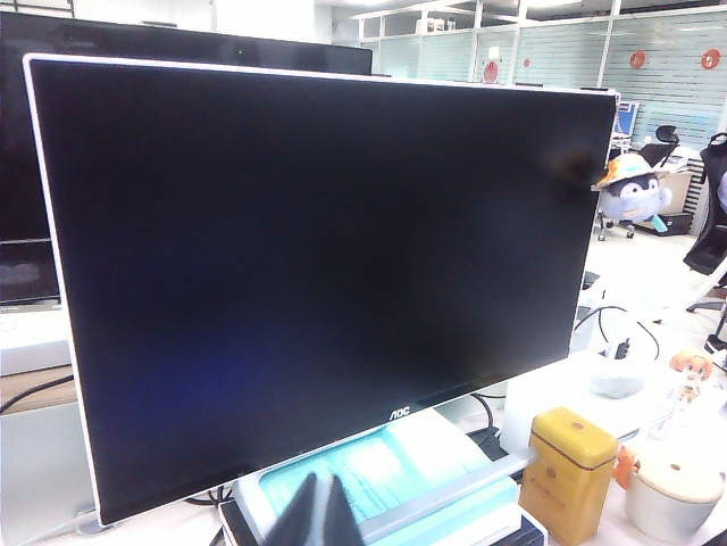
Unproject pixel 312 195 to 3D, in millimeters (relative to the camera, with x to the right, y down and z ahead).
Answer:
(-46, -60, 389)

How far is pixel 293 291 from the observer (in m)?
0.405

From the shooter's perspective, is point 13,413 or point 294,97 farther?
point 13,413

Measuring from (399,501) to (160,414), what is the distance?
0.868ft

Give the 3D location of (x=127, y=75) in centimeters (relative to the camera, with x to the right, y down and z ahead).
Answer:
(-14.4, -11.6, 30.3)

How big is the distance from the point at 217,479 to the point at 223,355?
110 mm

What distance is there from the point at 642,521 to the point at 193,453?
0.531m

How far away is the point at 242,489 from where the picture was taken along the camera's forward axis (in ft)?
1.703

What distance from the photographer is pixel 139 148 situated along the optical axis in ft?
1.039

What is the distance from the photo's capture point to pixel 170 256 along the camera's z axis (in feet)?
1.134

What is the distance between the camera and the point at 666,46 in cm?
466.3

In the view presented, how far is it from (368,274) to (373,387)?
11.4 centimetres

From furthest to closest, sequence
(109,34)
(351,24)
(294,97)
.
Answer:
(351,24) → (109,34) → (294,97)

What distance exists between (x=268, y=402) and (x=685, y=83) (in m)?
5.333

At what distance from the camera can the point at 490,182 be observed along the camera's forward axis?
0.486 m

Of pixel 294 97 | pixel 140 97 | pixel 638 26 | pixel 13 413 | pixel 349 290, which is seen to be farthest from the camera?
pixel 638 26

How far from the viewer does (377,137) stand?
0.405 m

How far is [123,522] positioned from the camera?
23.69 inches

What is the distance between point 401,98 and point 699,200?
4930 millimetres

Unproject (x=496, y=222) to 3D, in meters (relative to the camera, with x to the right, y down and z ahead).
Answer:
(0.122, -0.051, 0.507)

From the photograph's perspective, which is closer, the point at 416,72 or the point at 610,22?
the point at 610,22

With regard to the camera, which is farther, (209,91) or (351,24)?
(351,24)

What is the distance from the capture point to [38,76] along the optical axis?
0.283 metres
